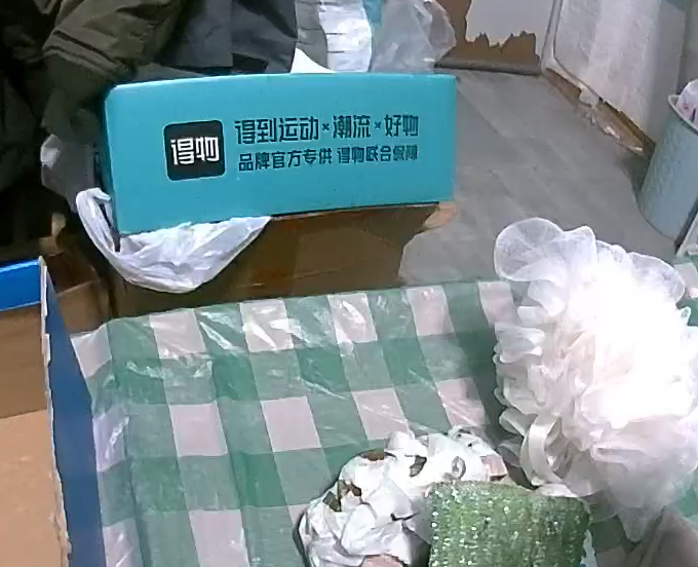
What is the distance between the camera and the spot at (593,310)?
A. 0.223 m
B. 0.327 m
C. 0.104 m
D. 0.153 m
B
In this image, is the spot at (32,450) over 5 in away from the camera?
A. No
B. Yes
B
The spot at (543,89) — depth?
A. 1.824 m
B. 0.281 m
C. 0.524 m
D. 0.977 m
A
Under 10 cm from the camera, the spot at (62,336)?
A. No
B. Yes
A
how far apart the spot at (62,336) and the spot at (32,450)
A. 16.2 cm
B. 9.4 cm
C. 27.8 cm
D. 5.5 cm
B
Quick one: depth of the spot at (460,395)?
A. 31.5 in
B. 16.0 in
B
